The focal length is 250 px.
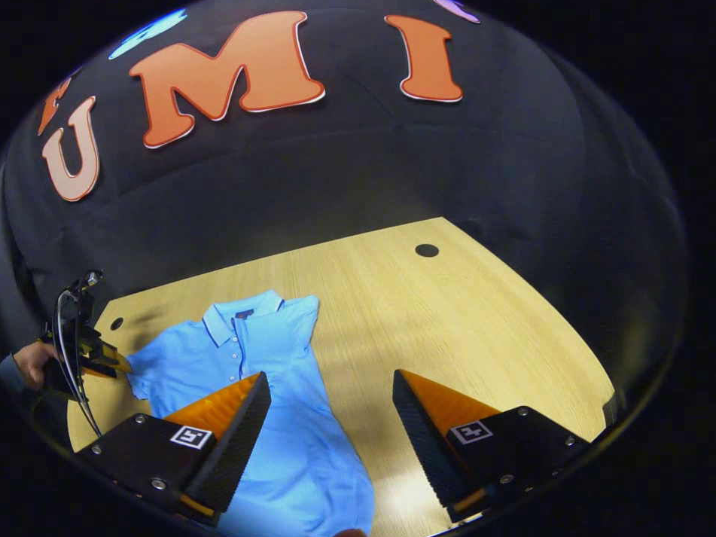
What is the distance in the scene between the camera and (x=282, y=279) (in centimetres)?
49.0

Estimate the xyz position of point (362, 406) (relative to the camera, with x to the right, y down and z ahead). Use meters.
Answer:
(0.011, 0.186, 0.248)

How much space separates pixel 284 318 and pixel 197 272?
34.6 centimetres

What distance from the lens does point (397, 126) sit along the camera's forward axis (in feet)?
1.320

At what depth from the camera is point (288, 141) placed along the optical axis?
14.69 inches

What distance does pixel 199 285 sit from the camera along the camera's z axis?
19.87 inches

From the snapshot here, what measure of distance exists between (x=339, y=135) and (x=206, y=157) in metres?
0.251

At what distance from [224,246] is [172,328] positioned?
249mm

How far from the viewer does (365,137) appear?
1.335 feet

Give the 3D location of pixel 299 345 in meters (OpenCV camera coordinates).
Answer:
(-0.083, 0.127, 0.329)

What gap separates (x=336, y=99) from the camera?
332 millimetres

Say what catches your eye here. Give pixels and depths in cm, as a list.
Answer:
- light blue polo shirt [286,419]: 23.1 cm
- black cloth wall [330,171]: 44.8 cm
- wooden table [458,336]: 31.9 cm

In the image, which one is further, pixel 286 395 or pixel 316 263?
pixel 316 263

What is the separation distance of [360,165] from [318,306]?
1.061 feet

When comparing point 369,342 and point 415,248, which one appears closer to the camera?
point 369,342

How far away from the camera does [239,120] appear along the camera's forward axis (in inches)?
12.10

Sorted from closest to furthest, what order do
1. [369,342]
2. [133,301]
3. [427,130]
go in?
[369,342] < [427,130] < [133,301]

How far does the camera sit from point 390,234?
23.34 inches
